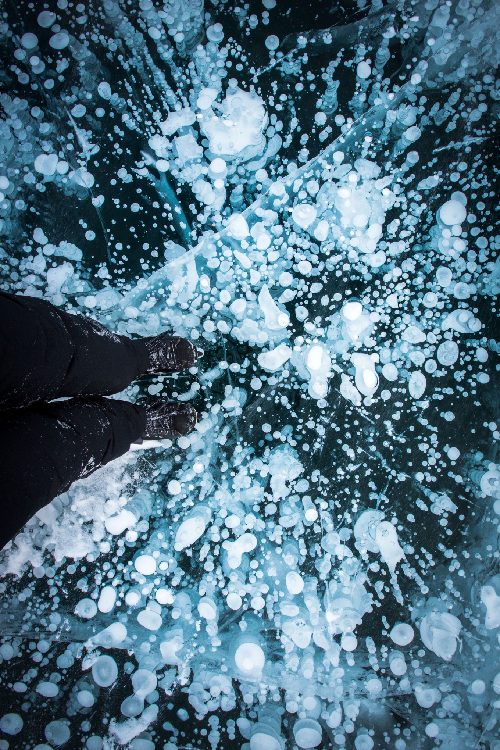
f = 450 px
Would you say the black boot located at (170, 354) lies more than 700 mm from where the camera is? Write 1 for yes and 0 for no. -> 1
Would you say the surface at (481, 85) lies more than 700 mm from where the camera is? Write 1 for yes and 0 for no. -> 1
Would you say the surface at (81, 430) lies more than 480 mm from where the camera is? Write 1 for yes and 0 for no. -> 1
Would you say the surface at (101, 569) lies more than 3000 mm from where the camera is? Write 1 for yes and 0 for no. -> 0
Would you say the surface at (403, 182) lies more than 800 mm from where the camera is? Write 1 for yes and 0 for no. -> 1
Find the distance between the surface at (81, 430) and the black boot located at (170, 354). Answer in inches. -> 16.5 in
